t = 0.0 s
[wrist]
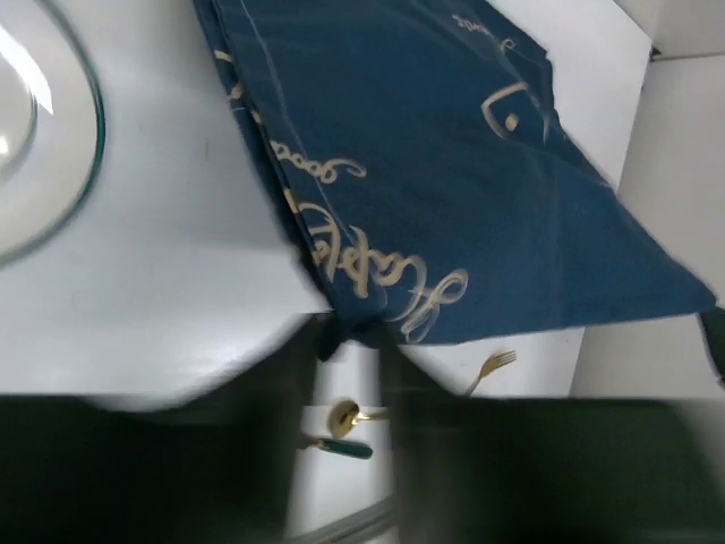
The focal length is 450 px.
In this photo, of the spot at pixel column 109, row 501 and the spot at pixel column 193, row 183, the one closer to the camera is the spot at pixel column 109, row 501.
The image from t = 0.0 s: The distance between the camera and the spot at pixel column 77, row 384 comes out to thirty centimetres.
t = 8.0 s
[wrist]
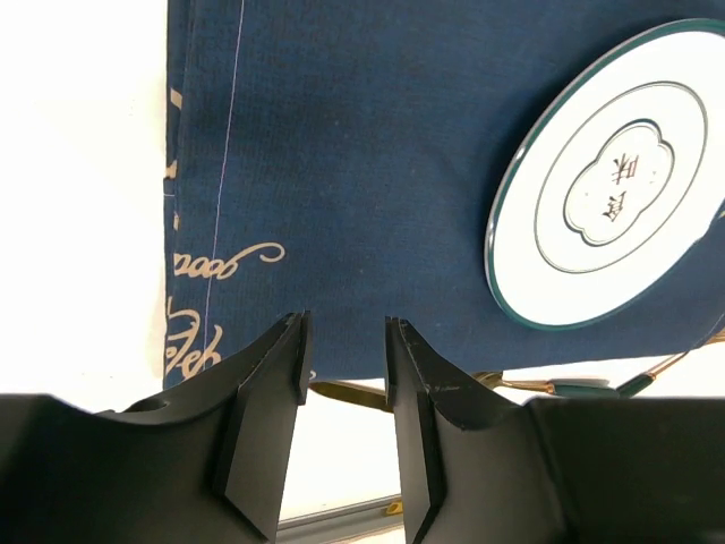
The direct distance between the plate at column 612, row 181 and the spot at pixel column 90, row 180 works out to twenty-six centimetres.
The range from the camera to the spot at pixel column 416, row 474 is eight centimetres.
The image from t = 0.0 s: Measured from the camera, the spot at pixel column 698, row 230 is seventy-five centimetres away.
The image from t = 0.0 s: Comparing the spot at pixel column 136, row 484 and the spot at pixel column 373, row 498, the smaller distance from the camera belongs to the spot at pixel column 136, row 484.
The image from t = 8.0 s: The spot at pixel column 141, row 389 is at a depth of twenty-three centimetres.
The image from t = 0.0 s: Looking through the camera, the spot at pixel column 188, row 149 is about thirty-one centimetres away.
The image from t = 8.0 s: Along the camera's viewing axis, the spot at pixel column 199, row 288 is twenty centimetres out.
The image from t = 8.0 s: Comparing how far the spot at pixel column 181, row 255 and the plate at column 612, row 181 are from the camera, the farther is the plate at column 612, row 181.
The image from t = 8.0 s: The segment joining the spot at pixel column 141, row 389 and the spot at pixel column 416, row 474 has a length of twenty centimetres.
